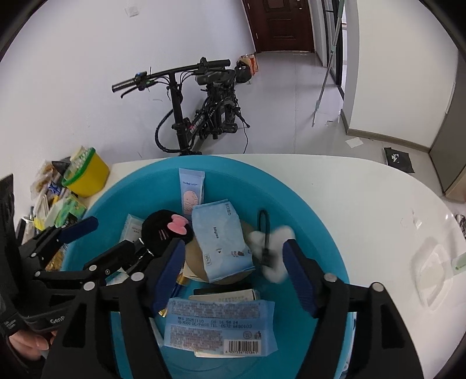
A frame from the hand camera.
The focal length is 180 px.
Q: Verify: width of the blue pack at 227,255 > 6 centimeters?
A: no
Q: Find the depth of the blue pack at 227,255.
A: The camera is 13.7 centimeters from the blue pack at 227,255.
